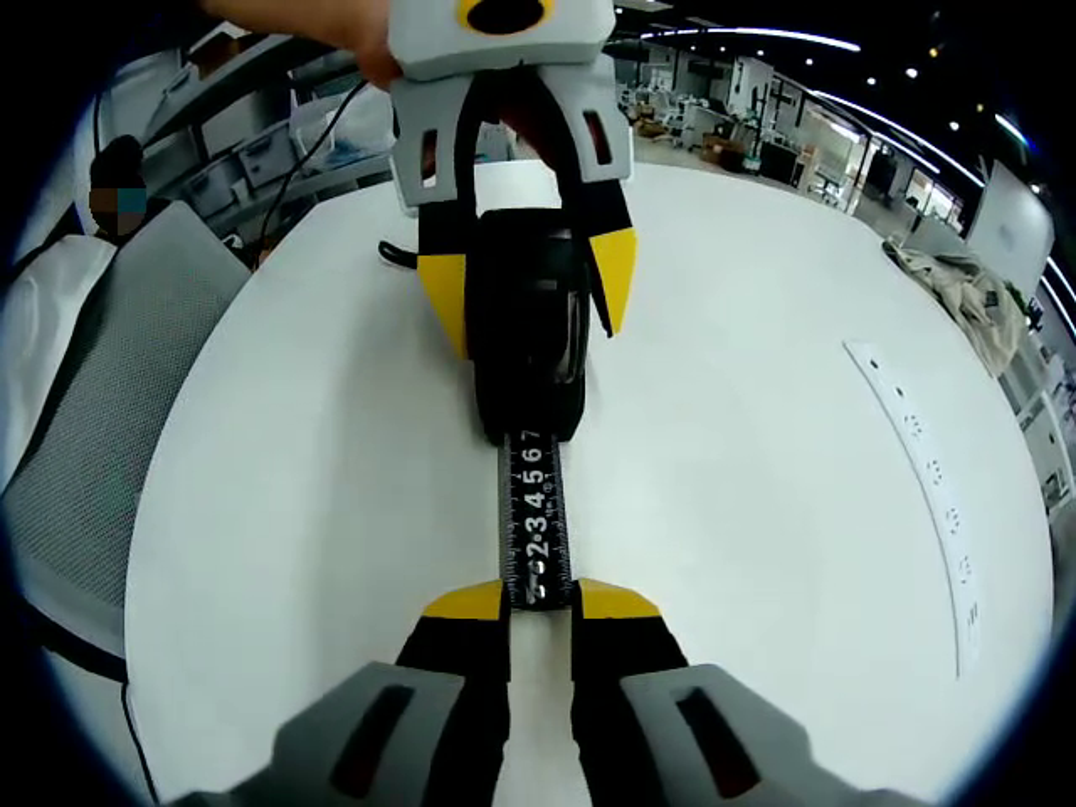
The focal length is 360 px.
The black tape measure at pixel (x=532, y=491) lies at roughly 131 millimetres from the camera.
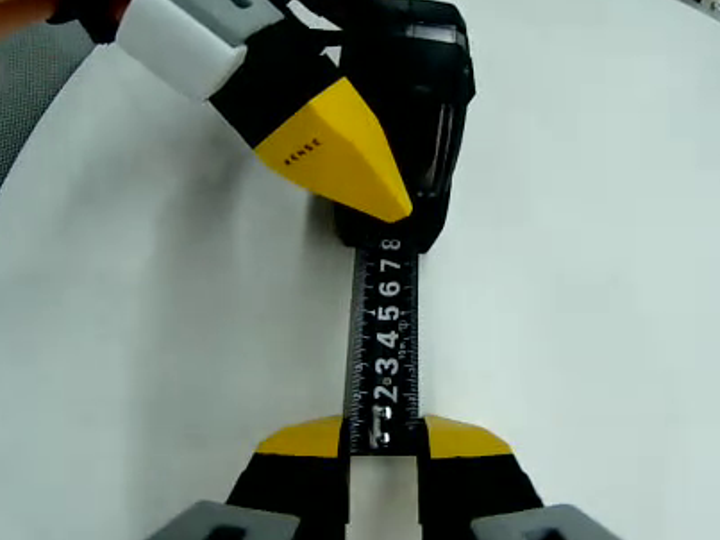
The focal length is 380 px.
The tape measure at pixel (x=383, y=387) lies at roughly 117 millimetres from the camera.
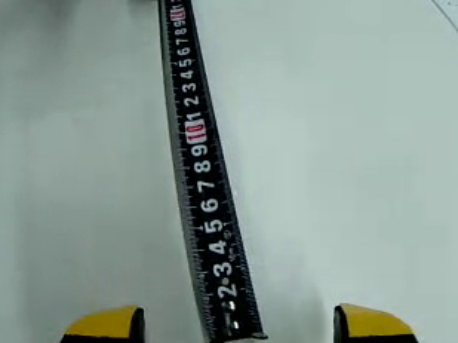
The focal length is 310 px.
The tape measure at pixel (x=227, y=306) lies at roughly 122 millimetres from the camera.
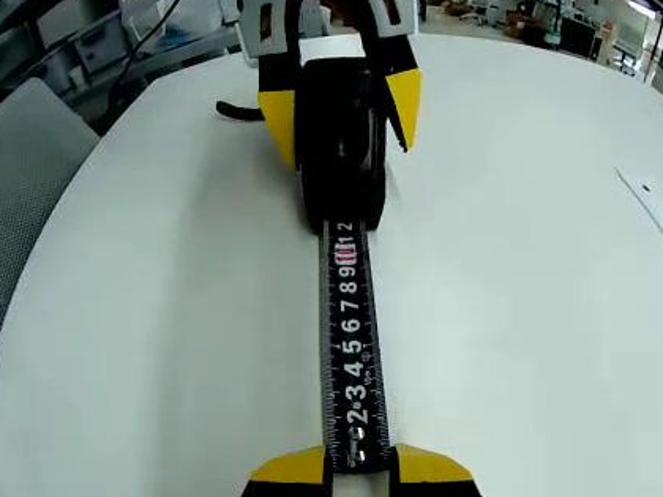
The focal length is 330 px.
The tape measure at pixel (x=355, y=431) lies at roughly 117 millimetres from the camera.
